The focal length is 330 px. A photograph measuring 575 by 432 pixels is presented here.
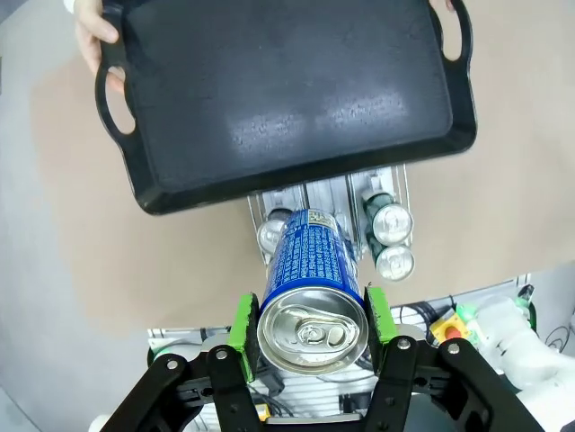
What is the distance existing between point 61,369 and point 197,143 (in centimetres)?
276.5

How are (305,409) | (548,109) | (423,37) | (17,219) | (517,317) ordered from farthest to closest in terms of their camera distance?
(17,219) → (305,409) → (517,317) → (548,109) → (423,37)

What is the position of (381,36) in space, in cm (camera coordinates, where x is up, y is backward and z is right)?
(19.8, -30.4, 10.3)

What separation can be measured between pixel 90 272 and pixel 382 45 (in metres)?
0.694

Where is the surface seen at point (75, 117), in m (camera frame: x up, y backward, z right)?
(0.204, -0.533, -0.424)

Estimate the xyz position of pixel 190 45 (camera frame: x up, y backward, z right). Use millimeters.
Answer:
(195, -319, -108)

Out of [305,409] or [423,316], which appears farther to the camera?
[305,409]

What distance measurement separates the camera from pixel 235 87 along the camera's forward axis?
0.333 m

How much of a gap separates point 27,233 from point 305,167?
2226 millimetres

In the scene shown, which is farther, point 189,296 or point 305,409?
point 305,409

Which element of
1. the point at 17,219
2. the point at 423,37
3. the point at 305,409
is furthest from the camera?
the point at 17,219

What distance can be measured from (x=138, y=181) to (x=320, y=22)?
27.1cm

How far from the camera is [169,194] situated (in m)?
0.375

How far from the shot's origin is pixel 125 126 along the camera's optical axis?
531mm

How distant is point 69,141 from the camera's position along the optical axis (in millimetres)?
549

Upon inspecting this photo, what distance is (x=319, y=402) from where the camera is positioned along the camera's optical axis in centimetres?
82.9

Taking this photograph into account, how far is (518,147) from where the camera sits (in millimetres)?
471

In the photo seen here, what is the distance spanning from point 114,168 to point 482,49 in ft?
2.295

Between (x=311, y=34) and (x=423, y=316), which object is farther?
(x=423, y=316)

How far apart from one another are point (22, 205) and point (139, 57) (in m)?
2.051

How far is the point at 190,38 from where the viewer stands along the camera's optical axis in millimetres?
316

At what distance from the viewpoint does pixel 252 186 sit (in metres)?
0.352

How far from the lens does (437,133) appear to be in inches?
13.11
